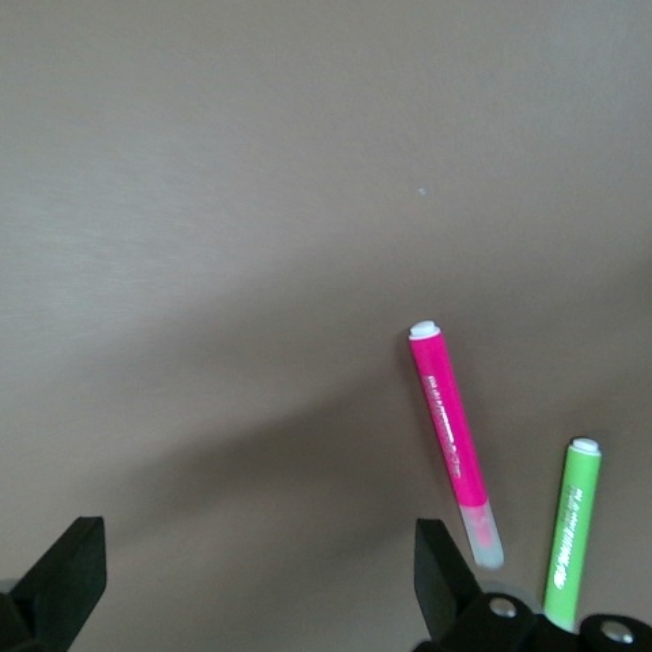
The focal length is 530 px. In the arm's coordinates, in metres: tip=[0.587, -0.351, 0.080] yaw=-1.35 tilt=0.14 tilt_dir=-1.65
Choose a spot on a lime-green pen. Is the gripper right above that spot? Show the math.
Lime-green pen: pixel (584, 455)
Spot straight below the gripper: (248, 437)
Offset right in the image ≈ 0.173 m
Offset up in the image ≈ -0.019 m
Image right, in the arm's axes = (cos(yaw), sin(yaw)) = (cos(-1.35), sin(-1.35)) = (0.219, -0.976)
Image up, in the arm's axes = (-sin(yaw), cos(yaw)) = (0.976, 0.219)
Move = offset right · image right + offset up · image up = 0.173 · (0.219, -0.976) + (-0.019) · (0.976, 0.219) = (0.019, -0.173) m
New position = tip + move = (0.587, -0.351) + (0.019, -0.173) = (0.606, -0.524) m
Length of the move = √(0.019² + (-0.173)²) = 0.174 m
Lined up (within 0.02 m)? 0.174 ≥ 0.02, so no
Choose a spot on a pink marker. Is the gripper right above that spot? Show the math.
Pink marker: pixel (424, 338)
Spot straight below the gripper: (248, 437)
Offset right in the image ≈ 0.085 m
Offset up in the image ≈ 0.045 m
Image right, in the arm's axes = (cos(yaw), sin(yaw)) = (cos(-1.35), sin(-1.35)) = (0.219, -0.976)
Image up, in the arm's axes = (-sin(yaw), cos(yaw)) = (0.976, 0.219)
Move = offset right · image right + offset up · image up = 0.085 · (0.219, -0.976) + 0.045 · (0.976, 0.219) = (0.063, -0.073) m
New position = tip + move = (0.587, -0.351) + (0.063, -0.073) = (0.650, -0.424) m
Length of the move = √(0.063² + (-0.073)²) = 0.096 m
Lined up (within 0.02 m)? 0.096 ≥ 0.02, so no
